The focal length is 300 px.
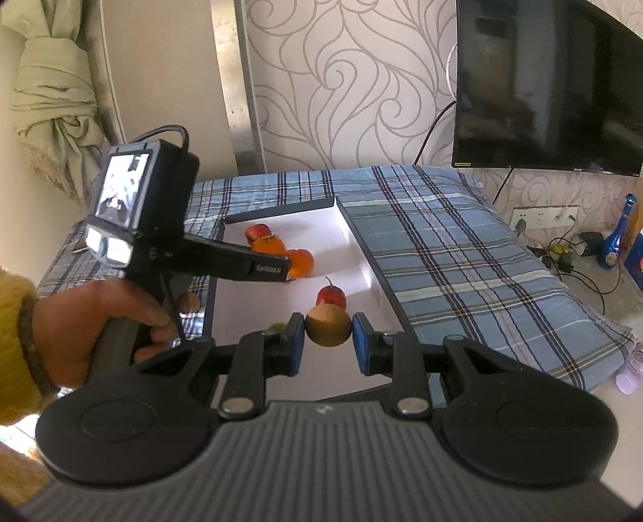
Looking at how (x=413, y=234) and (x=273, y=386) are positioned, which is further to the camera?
(x=413, y=234)

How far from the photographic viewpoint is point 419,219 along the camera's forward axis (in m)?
0.445

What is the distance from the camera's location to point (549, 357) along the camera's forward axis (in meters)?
0.218

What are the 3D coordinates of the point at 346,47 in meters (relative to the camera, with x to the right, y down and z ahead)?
(0.046, -0.443, 0.556)

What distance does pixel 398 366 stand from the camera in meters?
0.073

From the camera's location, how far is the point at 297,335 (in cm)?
10.7

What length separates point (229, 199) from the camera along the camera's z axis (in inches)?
21.17

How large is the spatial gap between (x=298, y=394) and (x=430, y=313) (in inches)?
6.07

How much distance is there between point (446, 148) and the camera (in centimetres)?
70.3

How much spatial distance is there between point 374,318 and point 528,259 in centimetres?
24.3

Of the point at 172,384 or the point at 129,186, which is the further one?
the point at 129,186

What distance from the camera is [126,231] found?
5.55 inches

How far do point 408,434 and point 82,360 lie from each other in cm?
18.9

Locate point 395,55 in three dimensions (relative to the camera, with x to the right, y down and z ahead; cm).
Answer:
(15.8, -43.6, 56.7)

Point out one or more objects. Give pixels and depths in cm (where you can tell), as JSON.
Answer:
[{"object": "green fruit", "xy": [277, 327]}, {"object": "round brown fruit", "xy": [328, 324], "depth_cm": 13.1}]

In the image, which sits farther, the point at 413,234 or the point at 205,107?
the point at 205,107

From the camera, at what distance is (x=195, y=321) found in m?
0.312

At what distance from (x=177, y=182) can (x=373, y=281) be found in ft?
0.738
